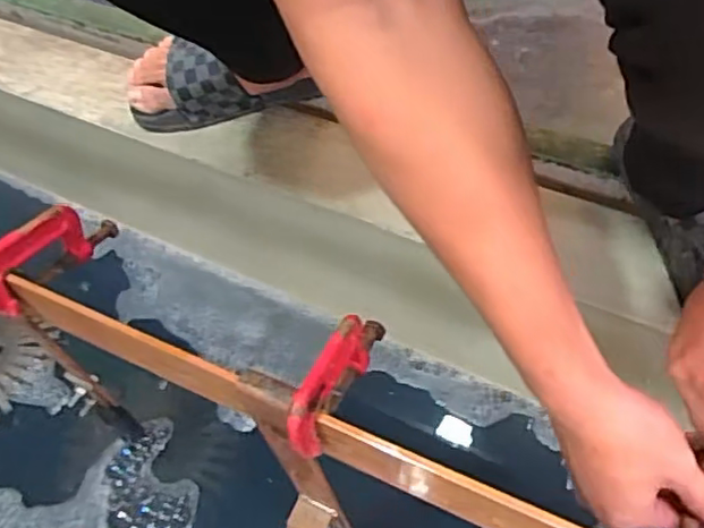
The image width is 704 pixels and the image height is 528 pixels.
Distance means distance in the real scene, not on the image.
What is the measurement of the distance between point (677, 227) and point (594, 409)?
0.245 m

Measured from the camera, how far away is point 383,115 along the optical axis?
11.82 inches

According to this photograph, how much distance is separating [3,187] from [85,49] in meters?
0.473

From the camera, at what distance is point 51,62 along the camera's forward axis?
88.8 centimetres

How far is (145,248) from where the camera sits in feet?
3.219

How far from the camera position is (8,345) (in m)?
0.911

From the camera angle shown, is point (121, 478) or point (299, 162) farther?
point (121, 478)

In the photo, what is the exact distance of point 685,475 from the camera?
369mm

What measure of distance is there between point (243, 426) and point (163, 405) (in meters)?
0.099

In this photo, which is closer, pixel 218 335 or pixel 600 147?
pixel 600 147

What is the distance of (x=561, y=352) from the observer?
1.136 ft

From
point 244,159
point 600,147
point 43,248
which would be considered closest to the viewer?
point 43,248

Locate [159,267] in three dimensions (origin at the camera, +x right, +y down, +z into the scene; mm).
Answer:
(-257, 3, 951)

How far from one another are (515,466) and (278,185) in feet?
1.276

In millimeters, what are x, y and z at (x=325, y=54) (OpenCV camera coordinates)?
(-10, -90, 293)

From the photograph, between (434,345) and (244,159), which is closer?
(244,159)

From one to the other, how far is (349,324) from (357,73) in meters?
0.200

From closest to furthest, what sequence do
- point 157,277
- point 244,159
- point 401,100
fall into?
point 401,100 < point 244,159 < point 157,277

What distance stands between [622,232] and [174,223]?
0.648 m

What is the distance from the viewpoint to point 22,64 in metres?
0.906

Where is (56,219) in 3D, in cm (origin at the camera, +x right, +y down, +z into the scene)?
(-22.9, -3.6, 55.1)

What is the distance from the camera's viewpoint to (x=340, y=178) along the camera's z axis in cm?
68.1

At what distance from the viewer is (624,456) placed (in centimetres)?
35.9
